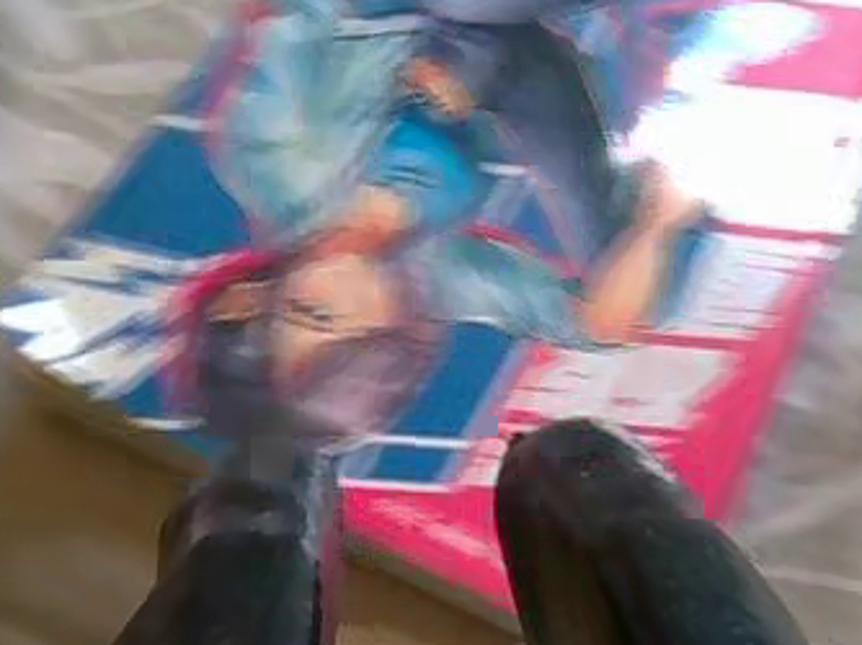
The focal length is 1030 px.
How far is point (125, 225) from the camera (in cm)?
22.2
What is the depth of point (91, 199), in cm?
24.3
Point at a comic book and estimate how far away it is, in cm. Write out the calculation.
Position in the image: (522, 163)
Opposite edges: (195, 73), (800, 327)
Apparent size = sqrt((800 - 195)^2 + (327 - 73)^2) = 656 px
Actual size: about 14.9 cm
Depth = focal length * actual size / apparent size = 1030 * 14.9 / 656 = 23.4 cm
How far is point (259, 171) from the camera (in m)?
0.232
